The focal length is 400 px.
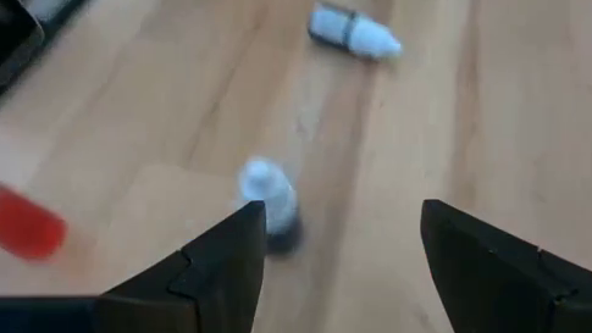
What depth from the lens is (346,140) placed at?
175 millimetres

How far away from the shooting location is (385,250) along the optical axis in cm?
14.8

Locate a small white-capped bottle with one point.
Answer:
(267, 201)

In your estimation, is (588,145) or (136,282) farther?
(588,145)

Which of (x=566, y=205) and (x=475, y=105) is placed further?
(x=475, y=105)

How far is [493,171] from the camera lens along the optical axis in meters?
0.16

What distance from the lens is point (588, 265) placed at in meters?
0.14

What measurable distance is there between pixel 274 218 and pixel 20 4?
18.3cm

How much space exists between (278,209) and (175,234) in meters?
0.05

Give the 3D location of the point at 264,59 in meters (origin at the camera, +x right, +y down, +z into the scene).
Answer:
(-0.017, -0.057, 0.206)

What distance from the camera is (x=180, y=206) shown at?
16.4 cm

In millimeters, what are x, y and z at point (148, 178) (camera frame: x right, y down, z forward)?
(-64, 5, 173)

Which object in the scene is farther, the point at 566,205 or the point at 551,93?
the point at 551,93

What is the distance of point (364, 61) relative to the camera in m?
0.20

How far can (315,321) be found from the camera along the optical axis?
5.39 inches

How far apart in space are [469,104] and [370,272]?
93 mm

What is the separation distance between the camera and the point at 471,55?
0.20 metres

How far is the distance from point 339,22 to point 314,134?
5.9 centimetres
